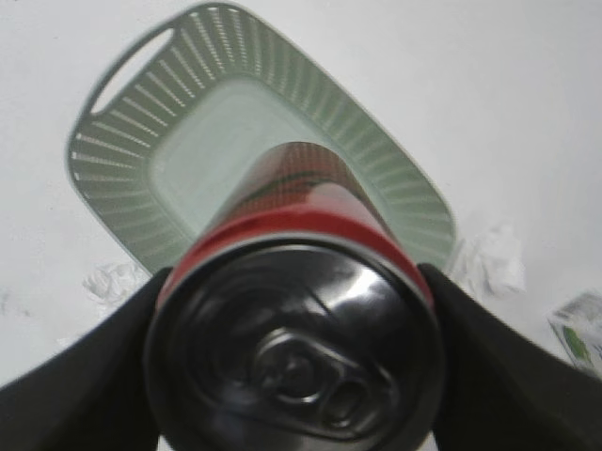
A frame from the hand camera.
Of point <280, 359> and point <62, 95>, which is a longer way from the camera?
a: point <280, 359> b: point <62, 95>
b
How far does the camera sit from the basket at <123, 188>?
a: 31.2 inches b: 20.2 inches c: 13.0 inches d: 8.4 inches
c
What's the distance from my viewpoint to point <213, 94>?
a: 26.8 inches b: 50.7 inches c: 14.2 inches d: 95.7 inches
c
Of the two, point <552, 155> and point <229, 235>, which is closest to the camera?
a: point <552, 155> b: point <229, 235>
b
depth from camera for point <175, 142>
a: 14.4 inches b: 26.9 inches
a
What's the camera's distance to point <386, 177>?
a: 14.1 inches b: 3.1 inches c: 6.6 inches d: 29.8 inches
a
